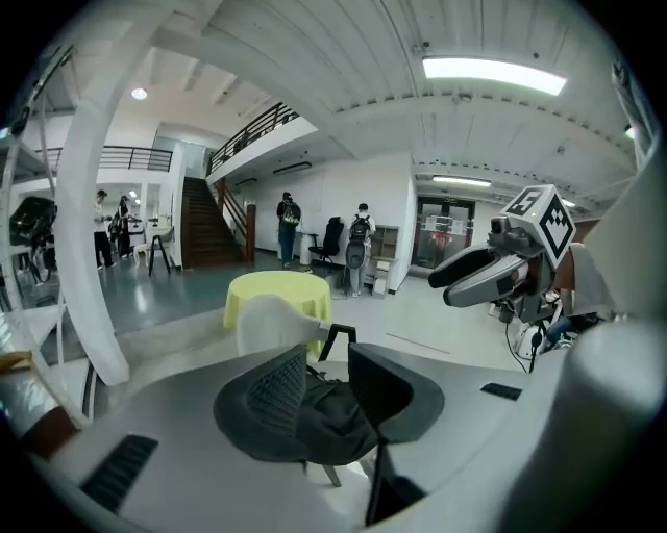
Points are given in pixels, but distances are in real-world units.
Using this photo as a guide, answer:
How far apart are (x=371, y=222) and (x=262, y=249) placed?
398.2 cm

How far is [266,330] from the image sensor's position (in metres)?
0.51

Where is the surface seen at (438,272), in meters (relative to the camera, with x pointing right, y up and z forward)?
(0.163, -0.009, 0.211)

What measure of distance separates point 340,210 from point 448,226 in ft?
12.38

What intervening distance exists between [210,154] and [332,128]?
6.50 meters

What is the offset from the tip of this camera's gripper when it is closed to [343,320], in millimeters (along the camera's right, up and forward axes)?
(150, -637, 1823)

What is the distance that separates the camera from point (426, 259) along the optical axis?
4893 mm

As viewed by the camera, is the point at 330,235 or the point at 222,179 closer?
the point at 330,235

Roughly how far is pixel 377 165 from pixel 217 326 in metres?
3.65

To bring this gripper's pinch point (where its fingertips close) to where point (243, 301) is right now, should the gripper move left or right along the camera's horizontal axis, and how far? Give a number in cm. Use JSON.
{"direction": "left", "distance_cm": 40.9}

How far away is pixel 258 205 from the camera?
16.003 ft

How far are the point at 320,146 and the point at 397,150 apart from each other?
1557 mm

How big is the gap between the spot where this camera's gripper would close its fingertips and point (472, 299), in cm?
13.2

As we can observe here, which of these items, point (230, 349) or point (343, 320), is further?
point (343, 320)

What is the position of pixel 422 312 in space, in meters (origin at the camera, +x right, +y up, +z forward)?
(1.469, -0.752, 2.254)

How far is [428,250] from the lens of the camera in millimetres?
4809

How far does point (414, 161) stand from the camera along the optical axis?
2.91 m

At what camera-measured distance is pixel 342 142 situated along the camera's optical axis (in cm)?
226.3

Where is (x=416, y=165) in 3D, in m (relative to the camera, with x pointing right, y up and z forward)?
(1.990, 2.367, 3.022)

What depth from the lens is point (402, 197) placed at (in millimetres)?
2667

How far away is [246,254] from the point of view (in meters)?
3.37

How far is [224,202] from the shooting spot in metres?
4.03

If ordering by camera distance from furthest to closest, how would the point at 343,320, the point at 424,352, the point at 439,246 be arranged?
1. the point at 439,246
2. the point at 343,320
3. the point at 424,352

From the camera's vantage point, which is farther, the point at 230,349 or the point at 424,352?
the point at 424,352

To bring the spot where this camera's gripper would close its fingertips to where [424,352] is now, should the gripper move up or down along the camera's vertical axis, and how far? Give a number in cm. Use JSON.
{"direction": "down", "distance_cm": 84.6}

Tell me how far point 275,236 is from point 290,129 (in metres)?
3.04

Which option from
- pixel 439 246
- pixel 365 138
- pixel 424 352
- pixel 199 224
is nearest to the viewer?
pixel 424 352
